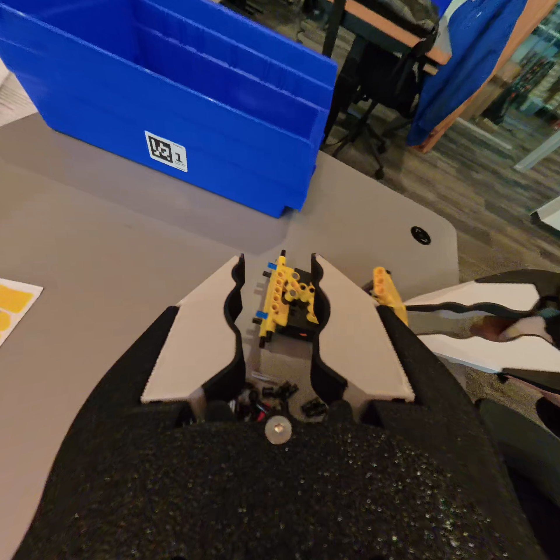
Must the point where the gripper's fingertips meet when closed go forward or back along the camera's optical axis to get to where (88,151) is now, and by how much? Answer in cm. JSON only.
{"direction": "forward", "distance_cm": 9.9}

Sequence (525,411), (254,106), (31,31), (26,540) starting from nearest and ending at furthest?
(26,540) → (31,31) → (254,106) → (525,411)

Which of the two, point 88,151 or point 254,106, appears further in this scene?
point 254,106

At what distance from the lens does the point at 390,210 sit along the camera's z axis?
1.177ft

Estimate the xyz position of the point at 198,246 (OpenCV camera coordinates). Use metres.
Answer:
(-0.081, -0.034, 0.234)

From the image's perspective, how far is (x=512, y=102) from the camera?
388.7 centimetres

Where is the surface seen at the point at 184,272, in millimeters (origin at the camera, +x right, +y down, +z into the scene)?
(-88, -7, 216)

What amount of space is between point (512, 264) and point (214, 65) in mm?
2308

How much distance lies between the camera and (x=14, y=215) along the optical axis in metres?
0.198

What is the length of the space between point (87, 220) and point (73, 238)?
2.2 centimetres

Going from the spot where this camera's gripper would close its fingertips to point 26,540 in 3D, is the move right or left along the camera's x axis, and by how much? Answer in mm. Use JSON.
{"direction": "left", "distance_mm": 45}

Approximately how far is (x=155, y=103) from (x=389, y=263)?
295mm

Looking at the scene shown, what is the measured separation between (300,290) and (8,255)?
0.749ft

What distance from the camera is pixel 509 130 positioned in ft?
11.507

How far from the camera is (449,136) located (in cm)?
269.5

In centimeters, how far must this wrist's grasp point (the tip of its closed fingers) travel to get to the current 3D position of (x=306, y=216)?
16.5

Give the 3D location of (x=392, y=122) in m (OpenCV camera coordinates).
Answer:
(1.070, -1.497, 2.235)

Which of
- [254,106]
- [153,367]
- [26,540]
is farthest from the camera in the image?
[254,106]

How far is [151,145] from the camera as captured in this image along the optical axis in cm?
23.7

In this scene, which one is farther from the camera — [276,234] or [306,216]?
[306,216]

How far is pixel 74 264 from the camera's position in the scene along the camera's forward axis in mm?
192

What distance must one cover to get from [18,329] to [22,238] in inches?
3.11

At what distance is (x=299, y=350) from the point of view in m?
0.211

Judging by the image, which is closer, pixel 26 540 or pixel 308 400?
pixel 26 540

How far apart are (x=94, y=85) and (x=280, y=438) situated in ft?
0.960

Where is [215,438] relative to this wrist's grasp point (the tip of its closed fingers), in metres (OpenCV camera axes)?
(-0.014, 0.048, -0.102)

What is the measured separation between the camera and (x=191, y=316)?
3.46 inches
